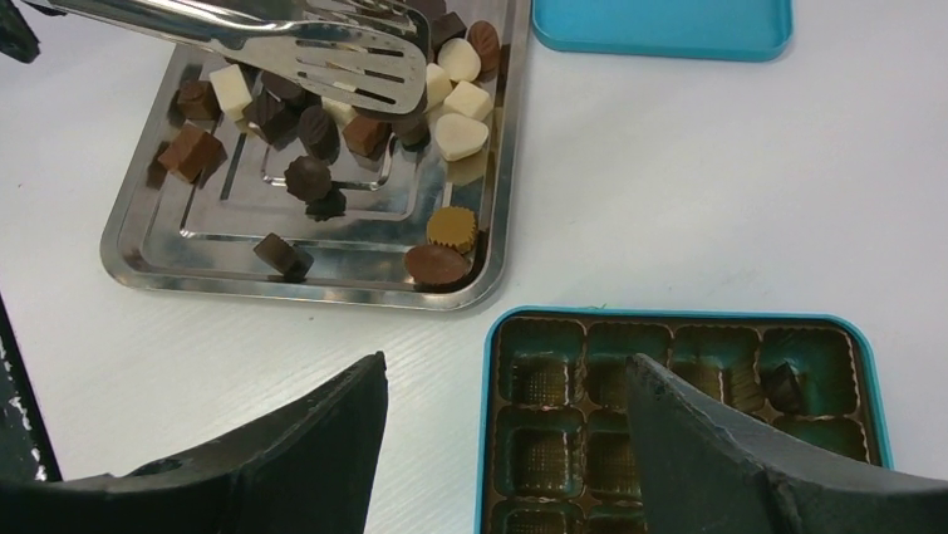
To centre the steel tray seen at (185,229) in the next shot, should the wrist yaw left or right?
Answer: left
Would packing the brown cube seen at (192,153) away shrink the tally of items right of the gripper in the camera's view?
Answer: no
